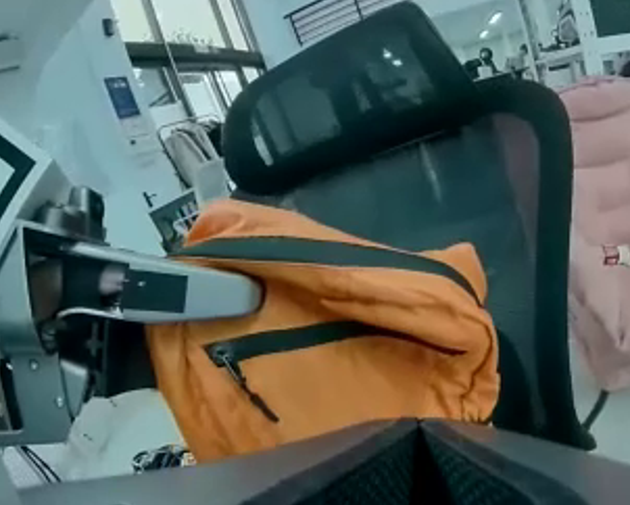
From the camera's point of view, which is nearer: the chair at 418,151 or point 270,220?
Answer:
point 270,220
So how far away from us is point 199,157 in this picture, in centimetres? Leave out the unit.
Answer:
340.7
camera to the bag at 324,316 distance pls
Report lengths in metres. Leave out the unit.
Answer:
0.186
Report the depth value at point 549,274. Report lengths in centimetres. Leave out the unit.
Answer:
29.6
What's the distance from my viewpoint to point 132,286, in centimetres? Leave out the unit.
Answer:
15.6
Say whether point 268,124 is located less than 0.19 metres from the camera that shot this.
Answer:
No.
